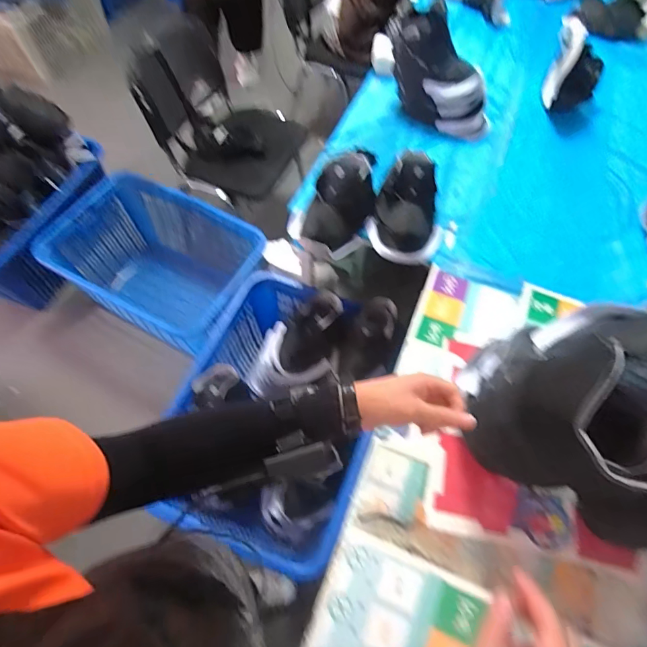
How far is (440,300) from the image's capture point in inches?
39.48

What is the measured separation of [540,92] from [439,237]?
76.0 cm

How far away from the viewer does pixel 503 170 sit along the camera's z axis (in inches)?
49.33

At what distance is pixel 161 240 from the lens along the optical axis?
72.96 inches

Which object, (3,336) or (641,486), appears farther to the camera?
(3,336)

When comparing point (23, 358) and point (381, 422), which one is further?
point (23, 358)

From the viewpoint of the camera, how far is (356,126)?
1350 mm

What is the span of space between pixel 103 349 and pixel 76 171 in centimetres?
72.9

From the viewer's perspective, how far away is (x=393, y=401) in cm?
47.4

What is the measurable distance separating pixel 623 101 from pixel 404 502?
4.912ft

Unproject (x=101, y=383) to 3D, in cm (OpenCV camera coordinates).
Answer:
(-91.2, 24.5, 170.1)

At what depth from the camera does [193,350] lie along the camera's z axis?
1.499 metres

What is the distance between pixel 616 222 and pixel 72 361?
77.34 inches

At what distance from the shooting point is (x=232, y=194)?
1.709 m

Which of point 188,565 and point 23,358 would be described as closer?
point 188,565

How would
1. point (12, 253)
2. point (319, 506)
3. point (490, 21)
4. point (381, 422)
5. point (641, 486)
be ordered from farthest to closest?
point (490, 21) → point (12, 253) → point (319, 506) → point (381, 422) → point (641, 486)

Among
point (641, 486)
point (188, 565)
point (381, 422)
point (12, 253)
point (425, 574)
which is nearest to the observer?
point (641, 486)

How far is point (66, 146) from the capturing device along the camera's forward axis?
1657 millimetres

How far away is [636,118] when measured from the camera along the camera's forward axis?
1.355 meters

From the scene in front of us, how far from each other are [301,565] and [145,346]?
1117mm

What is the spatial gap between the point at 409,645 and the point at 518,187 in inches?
45.54

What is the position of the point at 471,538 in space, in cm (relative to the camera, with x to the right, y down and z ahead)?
(27.4, 39.7, 76.4)

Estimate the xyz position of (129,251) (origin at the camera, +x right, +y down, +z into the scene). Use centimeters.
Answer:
(-86.6, -32.3, 184.5)
